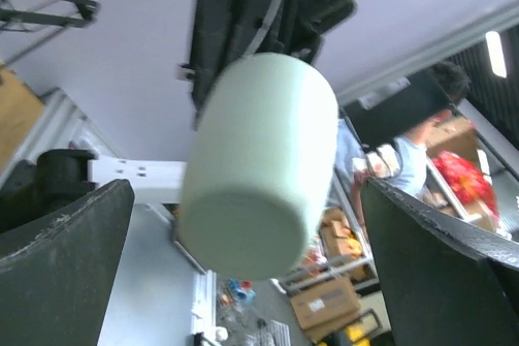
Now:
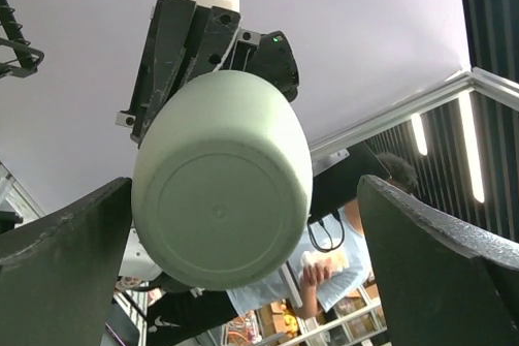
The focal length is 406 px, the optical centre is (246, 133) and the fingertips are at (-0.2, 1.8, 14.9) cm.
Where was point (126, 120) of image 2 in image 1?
[186, 75]
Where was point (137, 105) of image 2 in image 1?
[195, 63]
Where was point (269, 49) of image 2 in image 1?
out of view
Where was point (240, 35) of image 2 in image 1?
out of view
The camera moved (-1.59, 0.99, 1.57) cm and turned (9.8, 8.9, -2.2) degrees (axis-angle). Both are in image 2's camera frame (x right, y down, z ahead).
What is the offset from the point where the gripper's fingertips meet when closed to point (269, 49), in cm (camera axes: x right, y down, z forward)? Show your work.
Match in image 1: out of view, so can't triangulate
Estimated depth ≈ 35.3 cm
Right of the camera = (x - centre x) × depth / focal length = (269 - 246) × 35.3 / 406 = 2.0 cm
Down from the camera = (y - centre y) × depth / focal length = (49 - 133) × 35.3 / 406 = -7.3 cm
From the fingertips = (right, down, depth) - fingertips = (2.0, -7.3, 35.3) - (-0.2, 1.8, 14.9) = (2.2, -9.1, 20.4) cm
Between the fingers? no
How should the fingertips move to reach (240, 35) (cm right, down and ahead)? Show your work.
Match in image 1: out of view, so can't triangulate
Estimated depth ≈ 29.3 cm
Right of the camera = (x - centre x) × depth / focal length = (240 - 246) × 29.3 / 406 = -0.4 cm
Down from the camera = (y - centre y) × depth / focal length = (35 - 133) × 29.3 / 406 = -7.1 cm
From the fingertips = (right, down, depth) - fingertips = (-0.4, -7.1, 29.3) - (-0.2, 1.8, 14.9) = (-0.2, -8.9, 14.4) cm
Between the fingers? no
